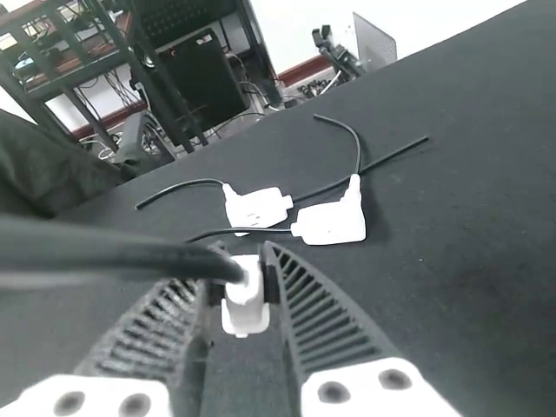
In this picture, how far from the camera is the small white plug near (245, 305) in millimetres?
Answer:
roughly 118 millimetres
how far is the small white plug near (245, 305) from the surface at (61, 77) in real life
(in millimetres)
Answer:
roughly 1248 millimetres
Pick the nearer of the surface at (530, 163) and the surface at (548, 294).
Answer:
the surface at (548, 294)
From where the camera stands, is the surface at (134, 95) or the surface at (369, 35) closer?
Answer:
the surface at (369, 35)
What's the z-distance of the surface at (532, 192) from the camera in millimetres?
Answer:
roughly 276 millimetres
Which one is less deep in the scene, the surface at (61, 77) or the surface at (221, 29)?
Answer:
the surface at (61, 77)
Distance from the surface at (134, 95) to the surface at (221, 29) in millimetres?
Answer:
roughly 478 millimetres
